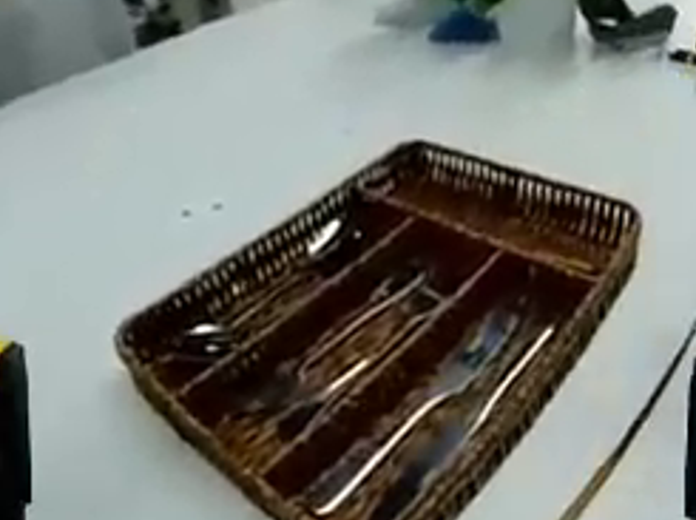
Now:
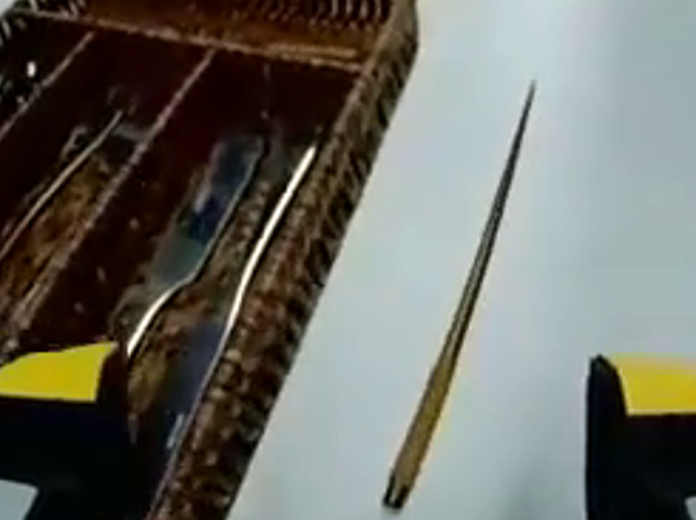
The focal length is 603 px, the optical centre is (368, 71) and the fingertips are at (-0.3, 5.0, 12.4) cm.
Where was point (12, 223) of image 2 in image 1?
[332, 331]
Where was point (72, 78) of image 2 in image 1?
[395, 247]
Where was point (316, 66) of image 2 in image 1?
[568, 274]
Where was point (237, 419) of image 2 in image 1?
[479, 468]
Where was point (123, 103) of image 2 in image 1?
[424, 269]
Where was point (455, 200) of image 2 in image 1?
[634, 371]
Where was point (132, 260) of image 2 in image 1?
[419, 372]
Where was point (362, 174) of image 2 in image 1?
[583, 346]
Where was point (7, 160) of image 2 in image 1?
[340, 293]
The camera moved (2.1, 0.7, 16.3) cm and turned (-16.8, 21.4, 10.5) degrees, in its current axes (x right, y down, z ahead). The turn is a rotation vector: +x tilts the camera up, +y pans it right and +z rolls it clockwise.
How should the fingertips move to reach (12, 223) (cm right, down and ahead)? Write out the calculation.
Match in image 1: (332, 331)
Lens distortion: too large to triangulate
Depth by eye ≈ 27.1 cm
Right of the camera ≈ -18.8 cm
Down from the camera ≈ 8.0 cm
From the fingertips = (right, down, depth) - fingertips = (-18.8, 8.0, 27.1) - (-0.3, 5.0, 12.4) = (-18.5, 3.0, 14.7) cm
Is that point where the fingertips would close? no
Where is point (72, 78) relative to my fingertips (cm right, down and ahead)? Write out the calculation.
Match in image 1: (395, 247)
Lens distortion: too large to triangulate
Depth by eye ≈ 31.1 cm
Right of the camera ≈ -16.7 cm
Down from the camera ≈ 0.4 cm
From the fingertips = (right, down, depth) - fingertips = (-16.7, 0.4, 31.1) - (-0.3, 5.0, 12.4) = (-16.4, -4.6, 18.7) cm
Is that point where the fingertips would close? no
